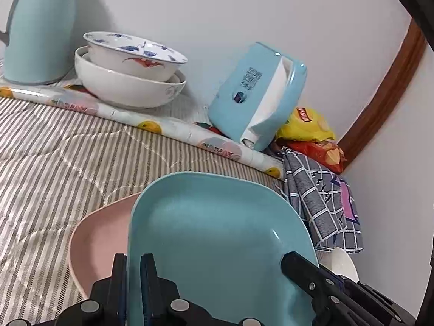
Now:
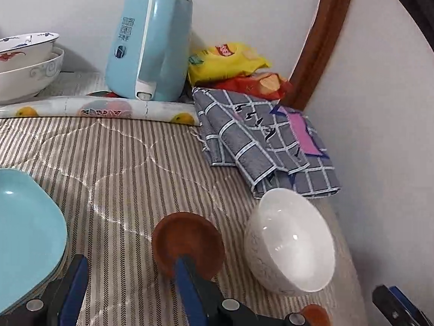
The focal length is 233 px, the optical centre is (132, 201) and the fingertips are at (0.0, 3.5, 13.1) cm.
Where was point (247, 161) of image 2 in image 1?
[320, 223]
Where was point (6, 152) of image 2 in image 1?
[135, 164]
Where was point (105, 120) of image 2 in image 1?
[217, 156]
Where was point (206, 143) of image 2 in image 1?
[289, 198]
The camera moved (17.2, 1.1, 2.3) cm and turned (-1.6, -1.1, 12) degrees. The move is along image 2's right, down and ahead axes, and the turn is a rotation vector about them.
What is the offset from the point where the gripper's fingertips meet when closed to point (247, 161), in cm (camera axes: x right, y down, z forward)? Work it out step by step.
Match in image 1: (320, 223)
Lens distortion: too large to triangulate
Depth: about 25.8 cm
Right of the camera: about 14.1 cm
Down from the camera: about -4.9 cm
Offset = (right, down, depth) - fingertips = (14.1, -4.9, 25.8) - (0.0, 3.5, 13.1) = (14.1, -8.4, 12.7) cm
Is that point where the fingertips would close? no
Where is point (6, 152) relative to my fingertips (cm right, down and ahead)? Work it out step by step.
Match in image 1: (135, 164)
Lens distortion: too large to triangulate
Depth: about 28.0 cm
Right of the camera: about -17.3 cm
Down from the camera: about -6.7 cm
Offset = (right, down, depth) - fingertips = (-17.3, -6.7, 28.0) - (0.0, 3.5, 13.1) = (-17.3, -10.2, 14.9) cm
Is that point where the fingertips would close? no
